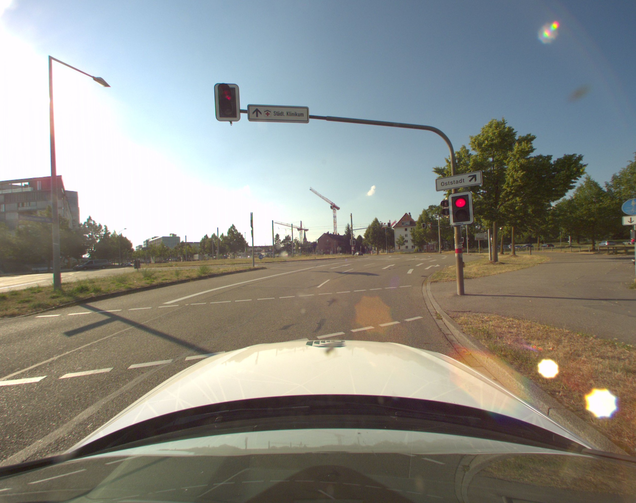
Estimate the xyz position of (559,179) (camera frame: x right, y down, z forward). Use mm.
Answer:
(12652, -3700, 12719)

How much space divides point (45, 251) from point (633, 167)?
8247 cm

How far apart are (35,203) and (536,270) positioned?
123 meters

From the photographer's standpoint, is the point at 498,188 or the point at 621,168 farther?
the point at 621,168

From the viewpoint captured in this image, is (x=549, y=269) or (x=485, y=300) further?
(x=549, y=269)

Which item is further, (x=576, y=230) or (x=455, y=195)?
(x=576, y=230)

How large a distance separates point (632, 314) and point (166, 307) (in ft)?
34.8

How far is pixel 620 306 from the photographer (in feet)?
16.6

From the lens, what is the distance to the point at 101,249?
183ft

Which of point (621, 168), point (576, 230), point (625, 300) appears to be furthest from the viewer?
point (576, 230)

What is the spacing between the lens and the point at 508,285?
8562 mm

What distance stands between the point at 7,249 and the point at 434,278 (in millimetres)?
66350

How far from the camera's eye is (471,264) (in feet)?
57.9

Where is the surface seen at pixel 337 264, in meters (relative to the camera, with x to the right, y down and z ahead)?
(1.50, 1.46, 24.43)

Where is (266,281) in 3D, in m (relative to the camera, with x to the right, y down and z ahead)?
(-2.95, 1.63, 12.51)

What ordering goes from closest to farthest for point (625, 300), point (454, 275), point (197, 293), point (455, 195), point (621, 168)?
1. point (625, 300)
2. point (197, 293)
3. point (454, 275)
4. point (455, 195)
5. point (621, 168)

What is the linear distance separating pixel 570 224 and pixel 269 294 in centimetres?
3839

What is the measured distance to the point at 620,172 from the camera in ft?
67.1

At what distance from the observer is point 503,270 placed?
1272 centimetres

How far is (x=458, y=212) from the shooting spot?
16.9 meters

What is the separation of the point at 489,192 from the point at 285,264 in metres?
20.3

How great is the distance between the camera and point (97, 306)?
7.34 m

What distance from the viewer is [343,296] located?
7812mm
